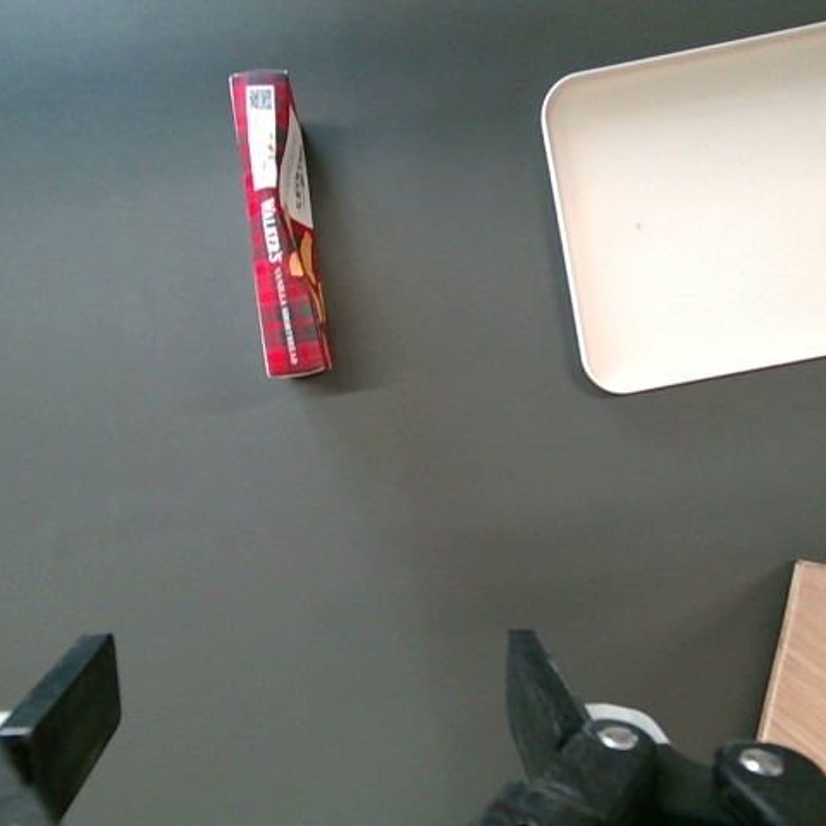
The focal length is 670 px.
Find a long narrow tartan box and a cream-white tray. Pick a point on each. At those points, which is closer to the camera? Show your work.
Long narrow tartan box: pixel (281, 224), depth: about 46.7 cm
Cream-white tray: pixel (730, 207), depth: about 55.5 cm
Comparison: 46.7 < 55.5
Answer: long narrow tartan box
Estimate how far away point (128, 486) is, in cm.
58.1
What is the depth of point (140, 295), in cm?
57.1
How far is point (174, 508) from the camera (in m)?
0.58
